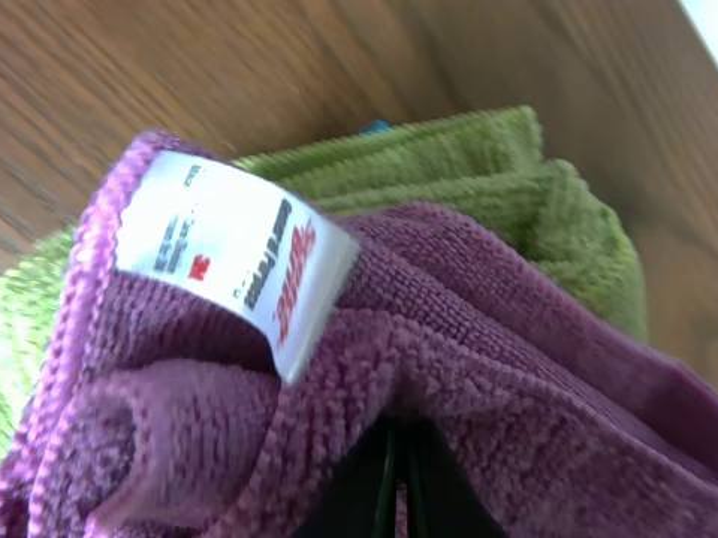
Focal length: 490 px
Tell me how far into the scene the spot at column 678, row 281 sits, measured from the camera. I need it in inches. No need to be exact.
9 in.
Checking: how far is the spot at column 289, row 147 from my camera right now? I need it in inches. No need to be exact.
7 in.
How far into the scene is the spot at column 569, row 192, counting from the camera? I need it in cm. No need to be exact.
15 cm.
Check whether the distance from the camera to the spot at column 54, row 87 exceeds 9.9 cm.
Yes.
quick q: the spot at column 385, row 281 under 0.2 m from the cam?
Yes.
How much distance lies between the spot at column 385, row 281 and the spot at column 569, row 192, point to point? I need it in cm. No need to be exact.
9 cm.
